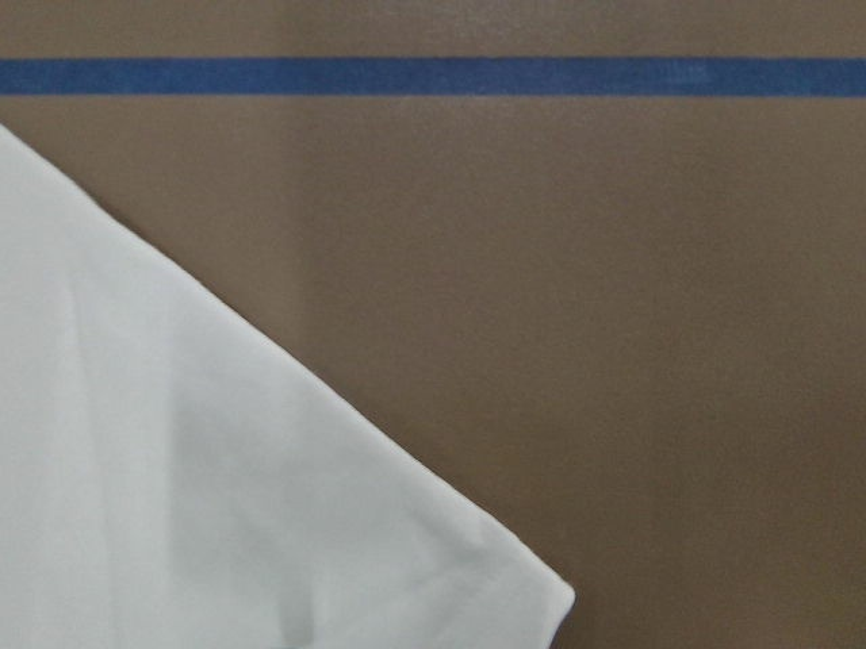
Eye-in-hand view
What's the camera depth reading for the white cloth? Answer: 164 millimeters.
